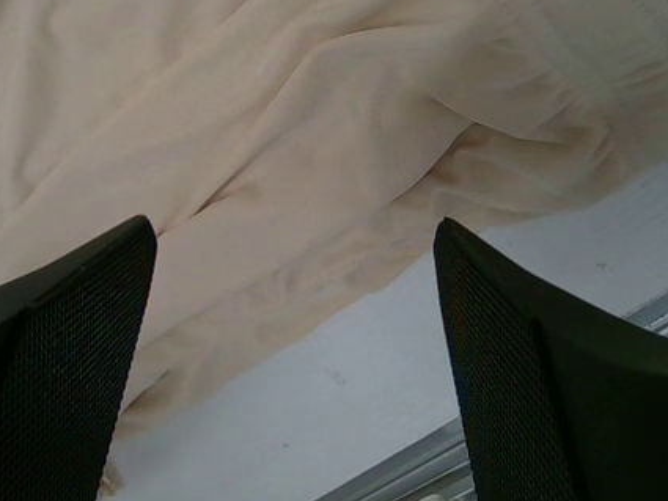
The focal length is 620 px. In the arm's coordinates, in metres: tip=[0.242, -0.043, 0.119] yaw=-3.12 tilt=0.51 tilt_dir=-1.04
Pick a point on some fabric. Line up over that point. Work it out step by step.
Fabric: at (302, 24)
Where the gripper would land: (367, 102)
Error right in the image ≈ -0.027 m
Error up in the image ≈ 0.027 m
Image right, in the arm's axes = (cos(yaw), sin(yaw)) = (cos(-3.12), sin(-3.12)) = (-1.000, -0.022)
Image up, in the arm's axes = (-sin(yaw), cos(yaw)) = (0.022, -1.000)
Move = error right · image right + error up · image up = -0.027 · (-1.000, -0.022) + 0.027 · (0.022, -1.000) = (0.028, -0.026) m
New position = tip + move = (0.242, -0.043) + (0.028, -0.026) = (0.270, -0.069) m
Length of the move = √(0.028² + (-0.026)²) = 0.038 m
Lined up already (within 0.02 m)? 0.038 ≥ 0.02, so no
